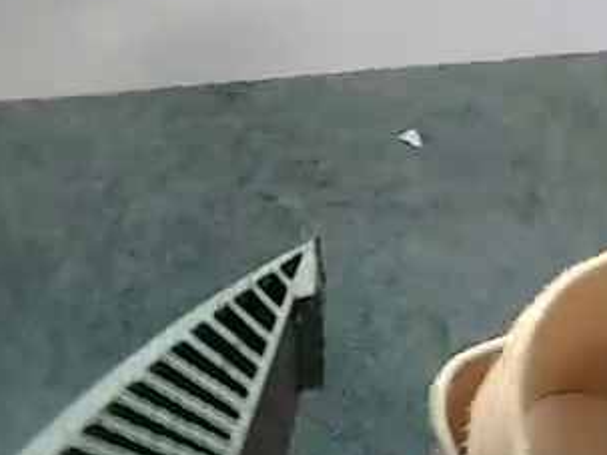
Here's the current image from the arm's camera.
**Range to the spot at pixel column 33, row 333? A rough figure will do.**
17in

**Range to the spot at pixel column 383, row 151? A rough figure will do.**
18in

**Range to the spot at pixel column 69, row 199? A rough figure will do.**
18in

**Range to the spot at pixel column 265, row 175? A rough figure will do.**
18in

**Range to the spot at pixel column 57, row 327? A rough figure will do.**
17in

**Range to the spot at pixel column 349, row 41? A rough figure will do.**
18in

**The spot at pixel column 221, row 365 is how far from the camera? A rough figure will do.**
4in

